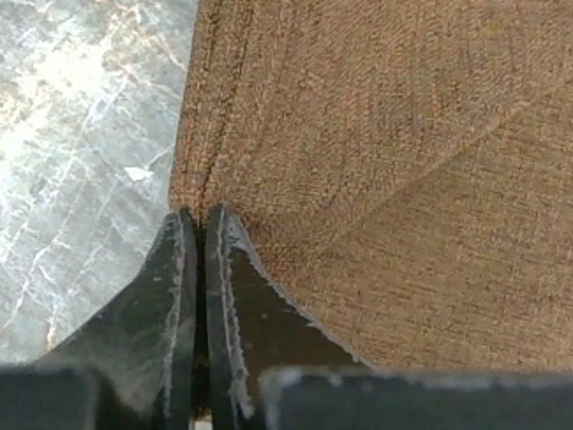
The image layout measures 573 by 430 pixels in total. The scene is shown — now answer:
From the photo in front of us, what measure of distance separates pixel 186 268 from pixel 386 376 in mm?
79

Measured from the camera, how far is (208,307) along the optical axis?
102 mm

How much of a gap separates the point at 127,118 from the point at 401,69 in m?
0.072

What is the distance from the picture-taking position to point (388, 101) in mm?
197

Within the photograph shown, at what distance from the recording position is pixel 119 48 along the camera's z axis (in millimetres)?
196

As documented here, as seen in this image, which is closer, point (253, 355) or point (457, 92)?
point (253, 355)

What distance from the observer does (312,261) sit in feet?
0.663

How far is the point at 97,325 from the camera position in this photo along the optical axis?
9.1cm

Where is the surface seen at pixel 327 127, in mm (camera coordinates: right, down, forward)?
(10, -23, 196)

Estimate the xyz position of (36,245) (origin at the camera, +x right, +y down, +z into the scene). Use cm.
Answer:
(-6.6, 0.8, 19.8)

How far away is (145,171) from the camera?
0.199 meters

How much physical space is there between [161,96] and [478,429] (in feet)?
0.569

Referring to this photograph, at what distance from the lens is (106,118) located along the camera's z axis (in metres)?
0.197

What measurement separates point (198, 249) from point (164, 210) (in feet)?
0.247

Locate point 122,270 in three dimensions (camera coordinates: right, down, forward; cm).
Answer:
(-4.4, 1.5, 20.1)

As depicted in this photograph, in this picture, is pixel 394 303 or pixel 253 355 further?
pixel 394 303

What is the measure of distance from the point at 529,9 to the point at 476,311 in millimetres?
79

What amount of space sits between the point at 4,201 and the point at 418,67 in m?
0.114

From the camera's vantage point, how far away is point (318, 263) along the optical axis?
0.202m

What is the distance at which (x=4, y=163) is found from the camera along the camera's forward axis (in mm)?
196
